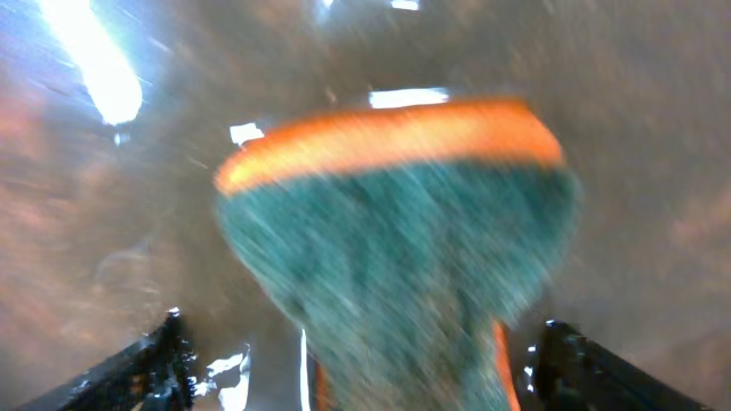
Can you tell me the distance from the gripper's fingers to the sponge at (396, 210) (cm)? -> 4.2
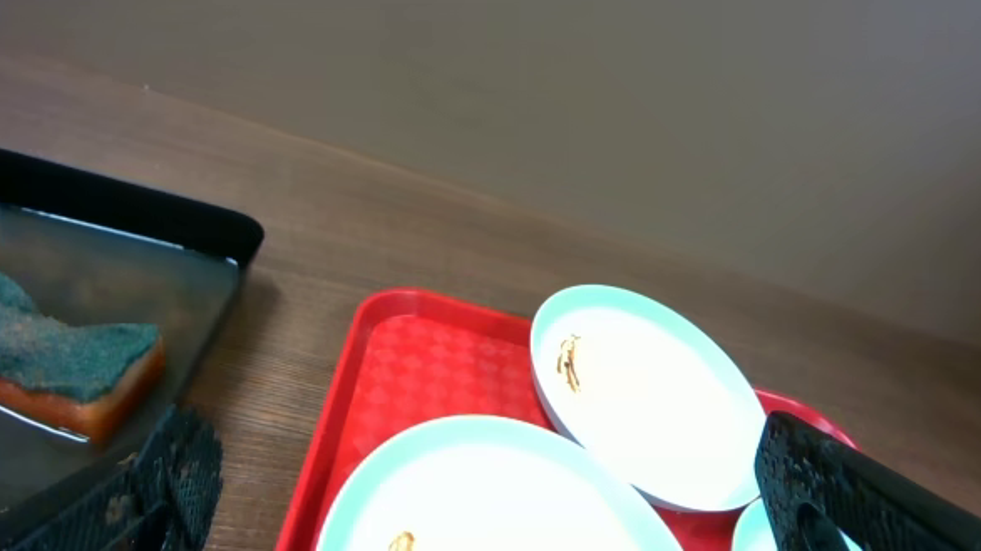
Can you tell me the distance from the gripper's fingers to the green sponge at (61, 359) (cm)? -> 22.8
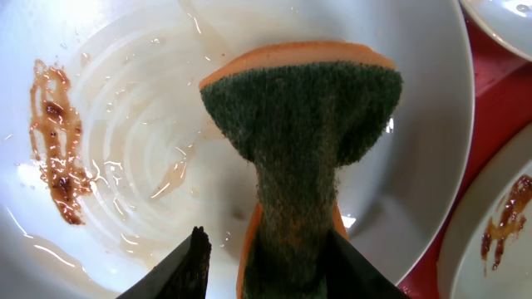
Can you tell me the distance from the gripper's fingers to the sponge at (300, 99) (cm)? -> 5.6
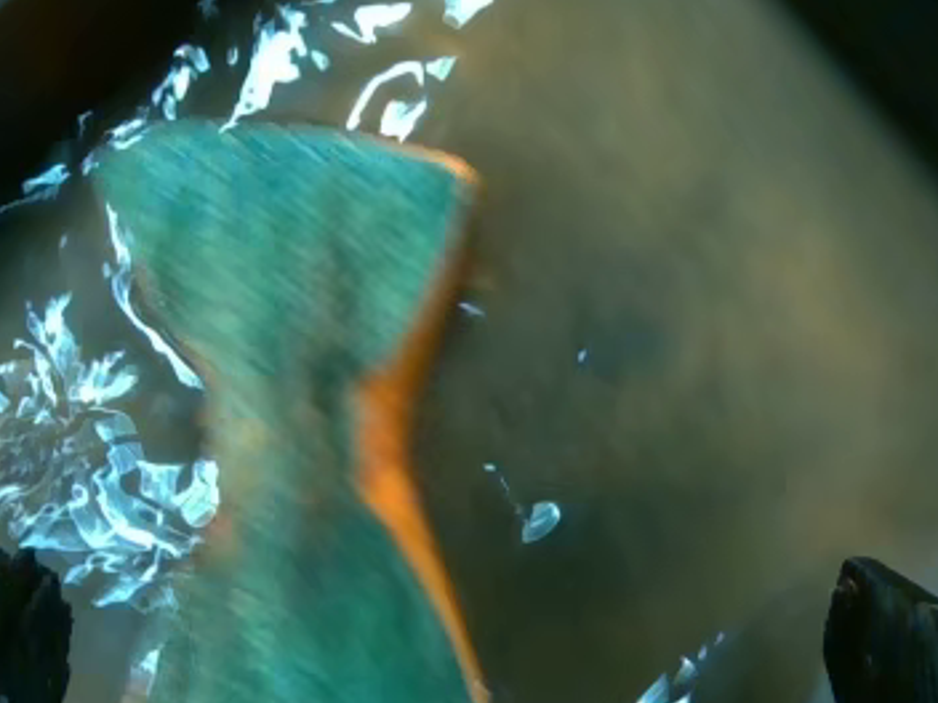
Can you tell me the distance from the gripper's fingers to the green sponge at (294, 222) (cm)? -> 5.3
